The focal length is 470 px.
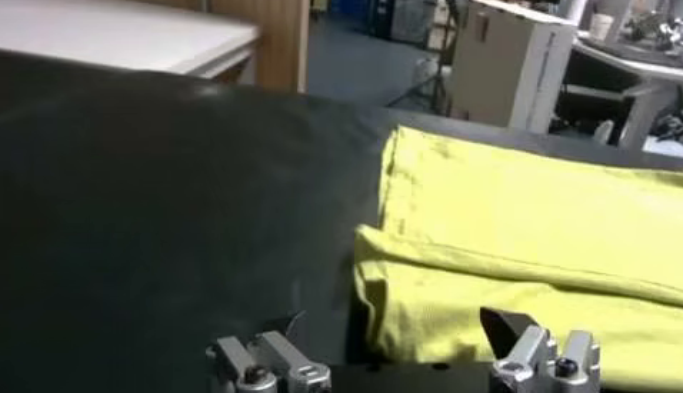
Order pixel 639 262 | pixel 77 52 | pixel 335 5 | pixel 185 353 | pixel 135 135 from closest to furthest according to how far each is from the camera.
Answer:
pixel 185 353 → pixel 639 262 → pixel 135 135 → pixel 77 52 → pixel 335 5

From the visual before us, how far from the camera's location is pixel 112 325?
0.231 metres

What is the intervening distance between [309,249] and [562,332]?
0.521 feet

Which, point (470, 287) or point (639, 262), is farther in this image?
point (639, 262)

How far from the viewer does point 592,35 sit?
1659mm

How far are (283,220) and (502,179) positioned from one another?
0.706 ft

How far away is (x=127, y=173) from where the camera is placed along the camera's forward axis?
369 mm

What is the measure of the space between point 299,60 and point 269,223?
804 mm

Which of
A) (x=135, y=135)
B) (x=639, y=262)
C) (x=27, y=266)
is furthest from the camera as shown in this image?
(x=135, y=135)

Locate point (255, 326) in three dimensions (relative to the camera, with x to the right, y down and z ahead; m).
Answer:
(-0.043, 0.066, 0.239)

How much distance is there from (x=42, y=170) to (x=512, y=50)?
1127 millimetres

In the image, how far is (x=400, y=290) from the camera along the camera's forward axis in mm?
246

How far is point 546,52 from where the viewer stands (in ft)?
3.629

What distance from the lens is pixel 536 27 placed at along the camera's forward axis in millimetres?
1084

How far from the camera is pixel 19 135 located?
40.9cm

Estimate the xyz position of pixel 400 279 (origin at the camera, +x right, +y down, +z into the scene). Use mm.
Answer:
(33, 46, 260)

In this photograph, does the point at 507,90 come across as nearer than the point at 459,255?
No

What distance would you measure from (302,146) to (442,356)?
27.1 cm

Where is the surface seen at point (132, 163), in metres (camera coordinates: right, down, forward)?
(-0.164, -0.026, 0.384)

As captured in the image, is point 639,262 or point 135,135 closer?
point 639,262

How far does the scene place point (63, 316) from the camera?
23.3 cm

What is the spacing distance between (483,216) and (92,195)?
0.285 meters

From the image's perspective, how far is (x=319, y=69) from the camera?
4110 millimetres
